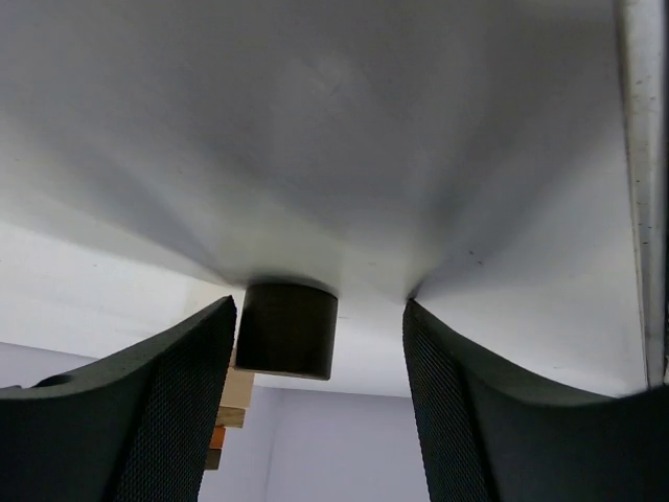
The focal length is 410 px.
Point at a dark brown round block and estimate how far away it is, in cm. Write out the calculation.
Location: (287, 329)
Edges: (239, 321), (335, 331)
Apparent size = sqrt((335 - 239)^2 + (331 - 321)^2) = 97 px
Actual size: about 3.5 cm
Depth = focal length * actual size / apparent size = 410 * 3.5 / 97 = 14.8 cm
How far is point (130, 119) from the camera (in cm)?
6.8
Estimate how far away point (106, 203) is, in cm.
10.4
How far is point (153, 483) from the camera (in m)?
0.083
